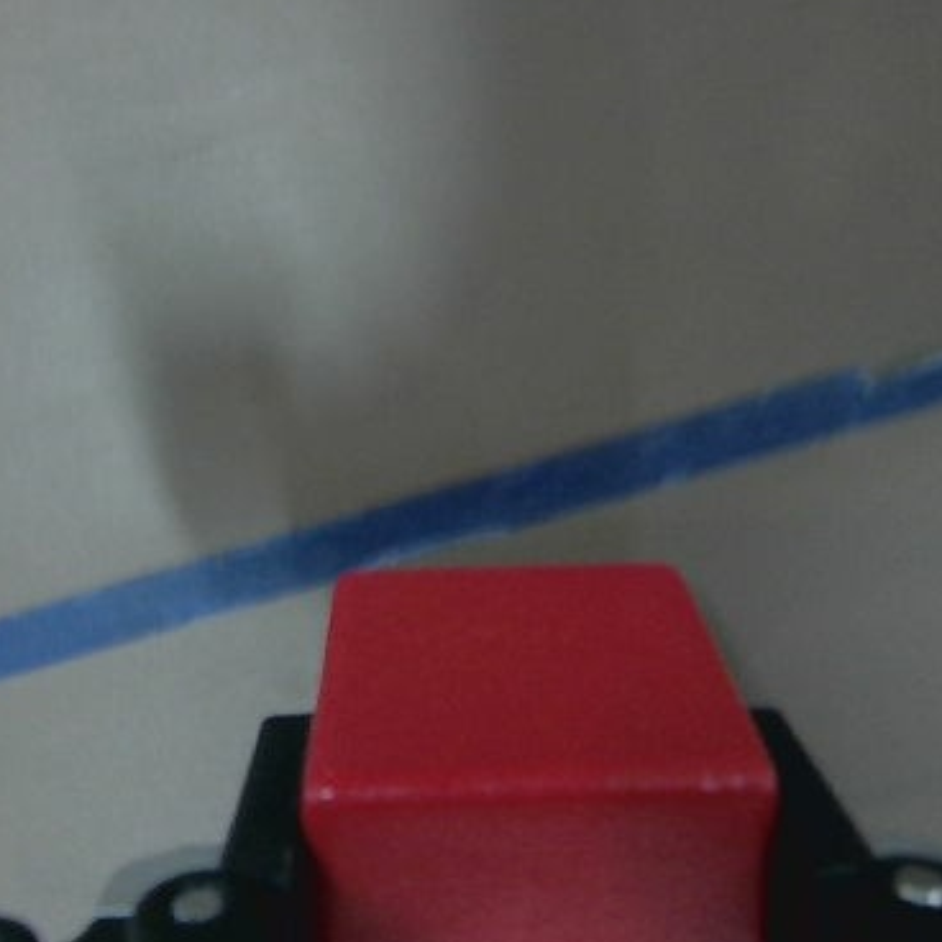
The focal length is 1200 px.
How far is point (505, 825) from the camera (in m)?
0.119
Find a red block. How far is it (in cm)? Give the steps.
Pixel: (541, 782)
Opposite edges: (308, 762), (769, 762)
Apparent size = 769 - 308 = 461 px
Physical size: about 4.7 cm
Distance from the camera = focal length * physical size / apparent size = 1200 * 4.7 / 461 = 12.2 cm
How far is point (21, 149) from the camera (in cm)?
14.8
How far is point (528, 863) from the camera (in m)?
0.120
